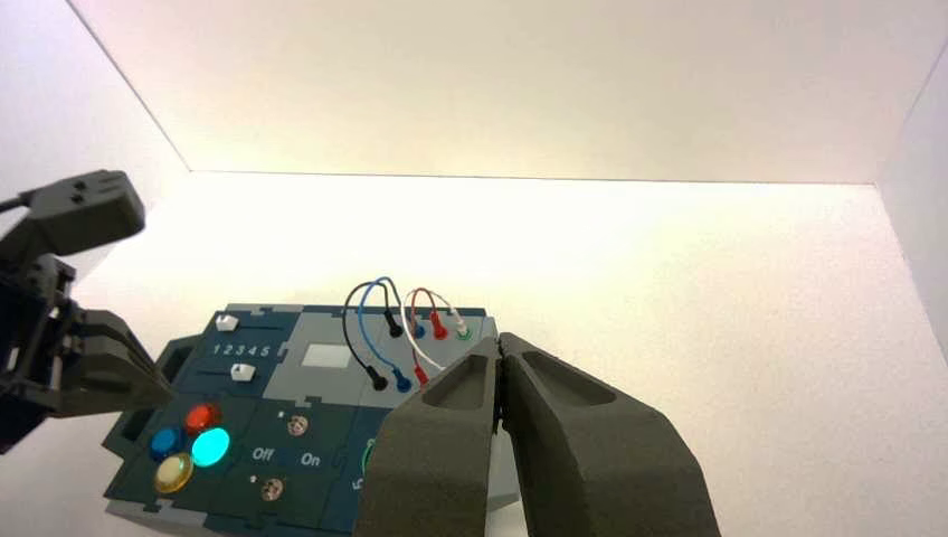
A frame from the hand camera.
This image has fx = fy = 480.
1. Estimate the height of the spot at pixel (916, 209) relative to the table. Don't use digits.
four centimetres
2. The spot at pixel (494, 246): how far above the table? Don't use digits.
zero centimetres
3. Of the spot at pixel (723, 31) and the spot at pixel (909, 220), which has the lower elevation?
the spot at pixel (909, 220)
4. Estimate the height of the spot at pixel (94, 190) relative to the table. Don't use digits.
thirty-one centimetres
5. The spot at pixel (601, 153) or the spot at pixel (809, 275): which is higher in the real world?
the spot at pixel (601, 153)
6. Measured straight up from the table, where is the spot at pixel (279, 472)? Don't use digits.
seven centimetres
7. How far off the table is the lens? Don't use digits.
forty-four centimetres
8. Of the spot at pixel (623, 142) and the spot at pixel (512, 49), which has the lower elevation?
the spot at pixel (623, 142)
